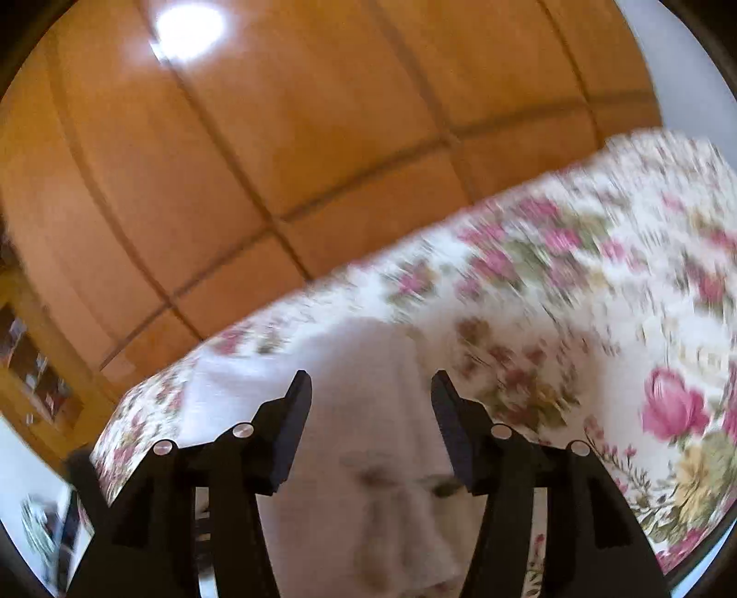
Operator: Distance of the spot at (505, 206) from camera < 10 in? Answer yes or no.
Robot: no
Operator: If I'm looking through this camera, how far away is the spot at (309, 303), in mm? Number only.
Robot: 464
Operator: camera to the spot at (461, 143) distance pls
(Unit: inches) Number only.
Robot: 17.2
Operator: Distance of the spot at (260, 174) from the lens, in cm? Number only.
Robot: 46.3
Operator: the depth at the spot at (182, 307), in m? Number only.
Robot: 0.624
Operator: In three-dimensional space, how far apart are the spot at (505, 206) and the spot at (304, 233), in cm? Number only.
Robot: 37.4
